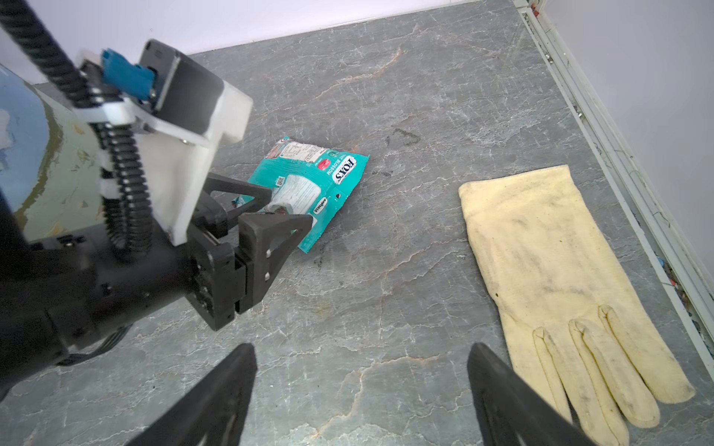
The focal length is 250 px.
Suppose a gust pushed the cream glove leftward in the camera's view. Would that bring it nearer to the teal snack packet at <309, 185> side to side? Yes.
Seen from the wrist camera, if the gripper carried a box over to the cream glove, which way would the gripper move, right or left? Right.
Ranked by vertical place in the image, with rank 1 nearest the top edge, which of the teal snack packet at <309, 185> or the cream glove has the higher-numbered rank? The cream glove.
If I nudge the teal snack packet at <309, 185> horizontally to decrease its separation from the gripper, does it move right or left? Right.
